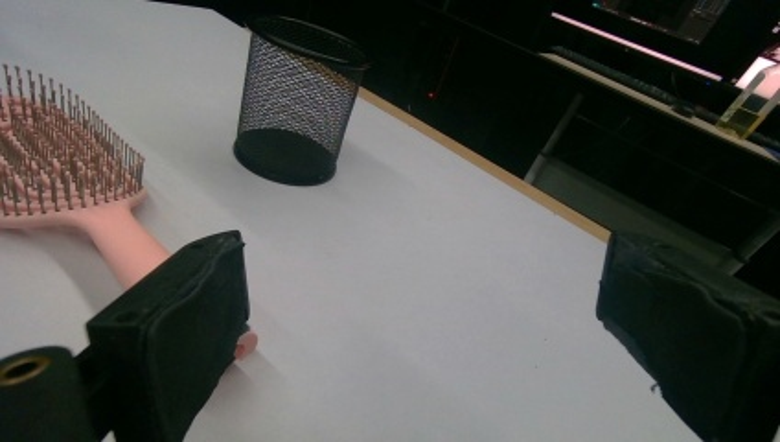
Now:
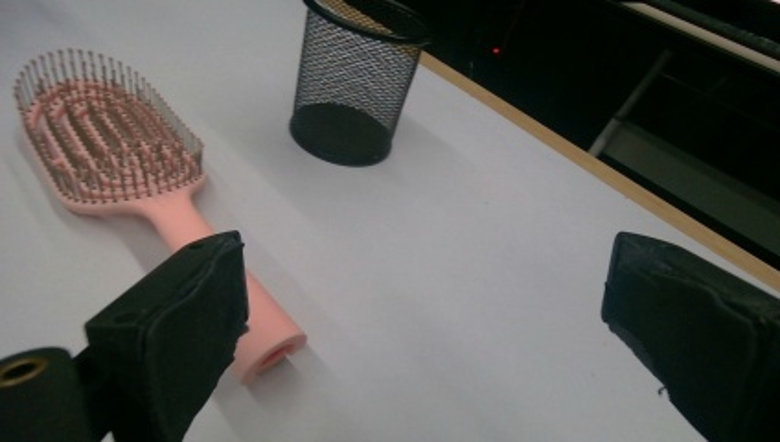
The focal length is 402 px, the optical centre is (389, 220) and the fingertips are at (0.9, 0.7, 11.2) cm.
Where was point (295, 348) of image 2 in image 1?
[245, 353]
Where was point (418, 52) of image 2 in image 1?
[358, 86]
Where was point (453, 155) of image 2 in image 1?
[396, 178]
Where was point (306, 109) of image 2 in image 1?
[250, 133]
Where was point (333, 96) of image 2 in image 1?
[278, 122]
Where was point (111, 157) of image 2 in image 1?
[39, 171]
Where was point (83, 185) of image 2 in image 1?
[6, 198]
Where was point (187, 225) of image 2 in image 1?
[129, 237]
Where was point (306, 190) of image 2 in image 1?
[252, 207]
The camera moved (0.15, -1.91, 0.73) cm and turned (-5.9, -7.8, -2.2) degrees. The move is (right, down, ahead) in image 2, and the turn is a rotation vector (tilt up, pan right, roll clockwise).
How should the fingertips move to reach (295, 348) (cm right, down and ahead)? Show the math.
Match in image 1: (245, 353)
Lens distortion: small
Without the rotation = (245, 353) rotated by (5.9, 7.8, 2.2) degrees = (303, 300)
Shift in y = 300 - 348 = -48 px
Pixels from centre = 300 - 220 = 80 px
Depth = (focal length · move down - pixels from centre · move ahead) / shift = (402 · (-1.91) - 80 · 0.73) / (-48) = (-767.82 - 58.4) / (-48) = -826.22 / (-48) = 17.2 cm
Right of the camera = (x - centre x) · depth / focal length = (295 - 389) · 17.2 / 402 = -4.0 cm
Down from the camera = (y - centre y) · depth / focal length = (348 - 220) · 17.2 / 402 = 5.5 cm
From the fingertips = (right, down, depth) - fingertips = (-4.0, 5.5, 17.2) - (0.9, 0.7, 11.2) = (-4.9, 4.8, 6.0) cm
If I closed now, would that point be between the fingertips? no
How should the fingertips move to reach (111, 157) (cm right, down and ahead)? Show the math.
Match in image 1: (39, 171)
Lens distortion: small
Without the rotation = (39, 171) rotated by (5.9, 7.8, 2.2) degrees = (123, 124)
Shift in y = 124 - 157 = -33 px
Pixels from centre = 124 - 220 = -96 px
Depth = (focal length · move down - pixels from centre · move ahead) / shift = (402 · (-1.91) - (-96) · 0.73) / (-33) = (-767.82 - (-70.08)) / (-33) = -697.74 / (-33) = 21.1 cm
Right of the camera ≈ -14.7 cm
Down from the camera ≈ -3.4 cm
From the fingertips = (right, down, depth) - fingertips = (-14.7, -3.4, 21.1) - (0.9, 0.7, 11.2) = (-15.6, -4.1, 9.9) cm
If I closed now, would that point be between the fingertips? no
